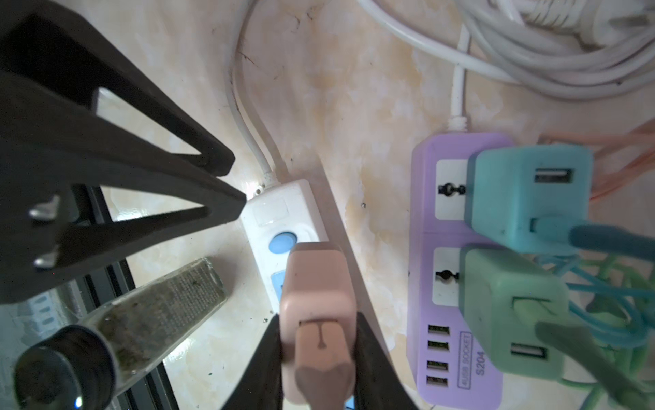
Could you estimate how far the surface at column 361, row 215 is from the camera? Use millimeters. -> Around 177 millimeters.
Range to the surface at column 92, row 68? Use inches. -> Approximately 3.4 inches.
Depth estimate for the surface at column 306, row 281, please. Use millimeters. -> It's roughly 80 millimeters from the lens.
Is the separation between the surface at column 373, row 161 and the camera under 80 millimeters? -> No
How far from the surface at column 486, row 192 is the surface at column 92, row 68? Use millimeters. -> Estimated: 172 millimeters.
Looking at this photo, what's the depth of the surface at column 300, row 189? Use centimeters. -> 15.7 centimeters.
